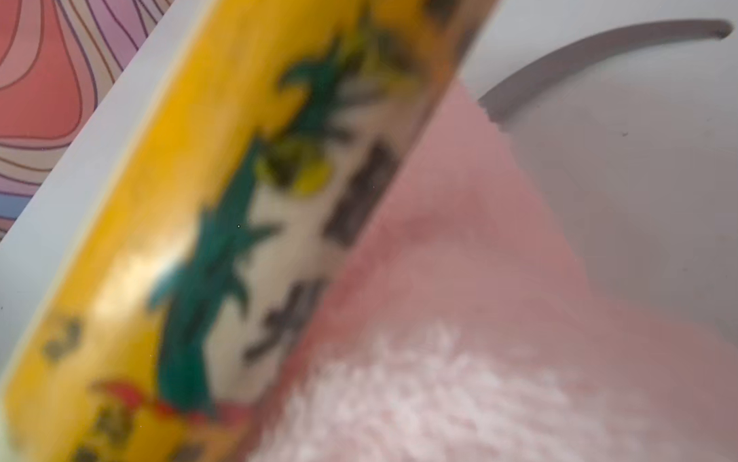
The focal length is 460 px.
Work out how far point (x=438, y=392) is from the camera's viewpoint. Report lengths in cm.
Answer:
Roughly 5.0 cm
Tell me the distance between the camera and point (x=0, y=246). Report lengths in cm.
Answer:
Roughly 40.7 cm
point (x=1, y=60) or point (x=599, y=60) nearer to camera
Answer:
Point (x=599, y=60)
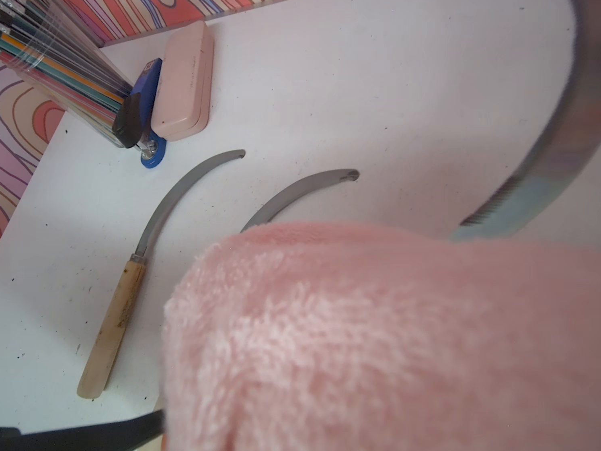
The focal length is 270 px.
Work out how far point (x=99, y=289) is from the camera's viewpoint. Report lengths in cm.
Answer:
Roughly 29.4 cm
Tell me the distance between the camera and point (x=218, y=195). Report lengths in cm.
Answer:
Roughly 28.5 cm
point (x=538, y=95) or point (x=392, y=77) nearer to camera
Answer:
Point (x=538, y=95)
